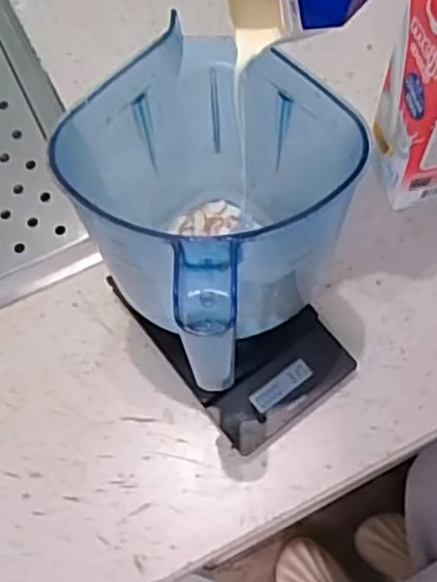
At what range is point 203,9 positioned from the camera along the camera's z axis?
73.2cm

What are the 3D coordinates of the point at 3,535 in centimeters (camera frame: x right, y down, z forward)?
(-16.4, 18.6, 54.7)

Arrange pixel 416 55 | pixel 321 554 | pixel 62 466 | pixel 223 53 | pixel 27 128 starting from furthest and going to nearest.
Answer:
pixel 321 554, pixel 27 128, pixel 62 466, pixel 416 55, pixel 223 53

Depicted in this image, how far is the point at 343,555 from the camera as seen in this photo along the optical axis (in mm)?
1195

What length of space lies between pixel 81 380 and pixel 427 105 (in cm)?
34.5

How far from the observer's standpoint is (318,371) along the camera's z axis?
57.0 centimetres

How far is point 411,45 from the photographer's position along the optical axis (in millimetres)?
511

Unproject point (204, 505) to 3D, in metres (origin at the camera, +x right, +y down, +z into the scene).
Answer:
(-0.011, 0.164, 0.549)

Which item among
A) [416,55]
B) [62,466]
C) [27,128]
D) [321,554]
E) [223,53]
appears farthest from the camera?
[321,554]

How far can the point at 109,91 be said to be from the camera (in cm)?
41.7

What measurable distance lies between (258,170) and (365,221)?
14.2cm

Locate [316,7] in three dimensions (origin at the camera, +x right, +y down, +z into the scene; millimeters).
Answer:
(50, -145, 361)

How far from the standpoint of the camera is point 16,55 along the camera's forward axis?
2.356ft

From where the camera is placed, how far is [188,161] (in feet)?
1.704

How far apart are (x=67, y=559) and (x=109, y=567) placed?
3.2 centimetres

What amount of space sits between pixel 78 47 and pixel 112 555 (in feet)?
1.578

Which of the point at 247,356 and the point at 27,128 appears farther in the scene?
the point at 27,128

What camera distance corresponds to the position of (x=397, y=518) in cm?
120.2

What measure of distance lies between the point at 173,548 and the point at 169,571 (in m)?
0.016

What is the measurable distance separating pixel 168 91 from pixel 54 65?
0.305 meters

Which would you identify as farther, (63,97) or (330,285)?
(63,97)

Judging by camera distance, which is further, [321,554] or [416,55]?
[321,554]

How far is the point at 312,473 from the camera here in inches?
21.87
